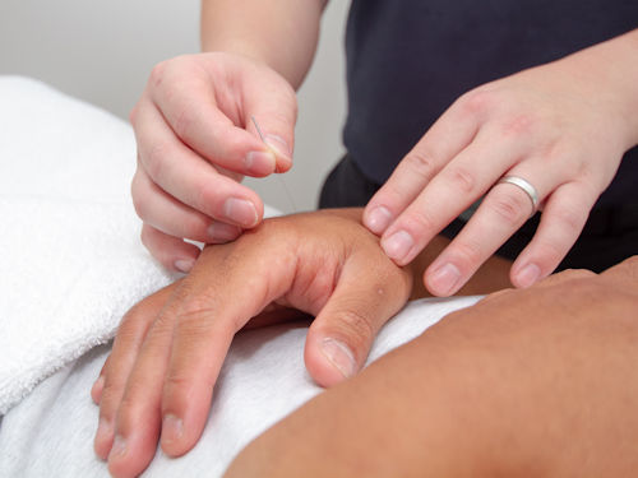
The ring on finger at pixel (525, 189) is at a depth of 0.381 m.
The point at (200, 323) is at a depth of 0.338 m.
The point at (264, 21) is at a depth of 0.509 m.
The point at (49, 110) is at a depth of 0.552 m.
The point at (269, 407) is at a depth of 0.322 m.
